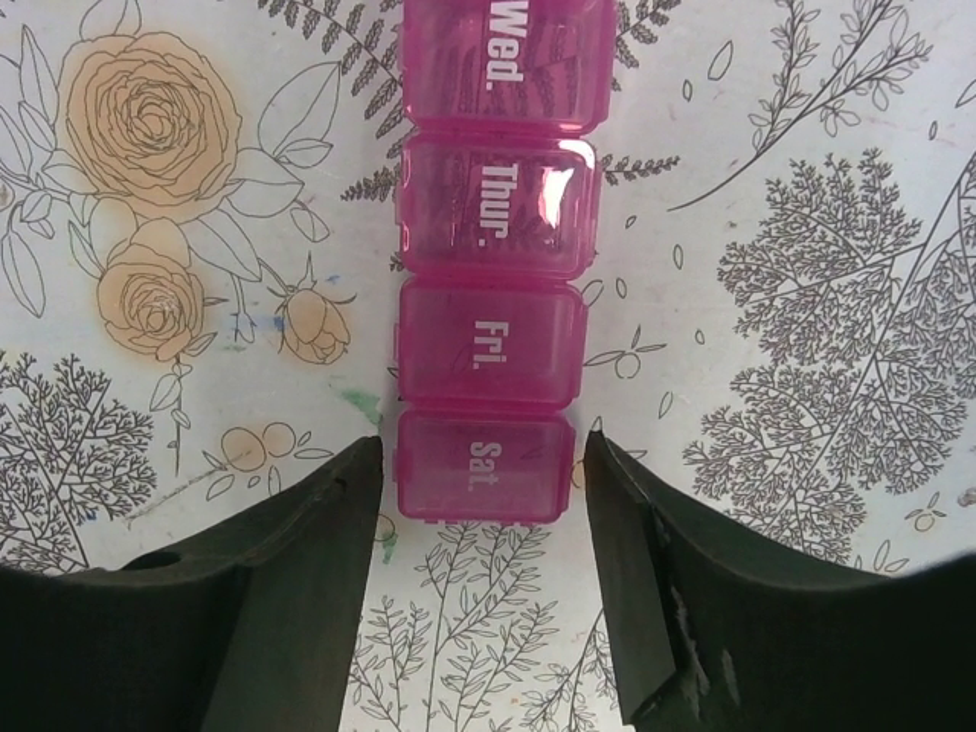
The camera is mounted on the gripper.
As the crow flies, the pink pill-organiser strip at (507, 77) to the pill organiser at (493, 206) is 0.9 inches.
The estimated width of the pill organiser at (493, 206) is 1.1 inches.
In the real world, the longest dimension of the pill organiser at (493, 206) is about 1.6 inches.
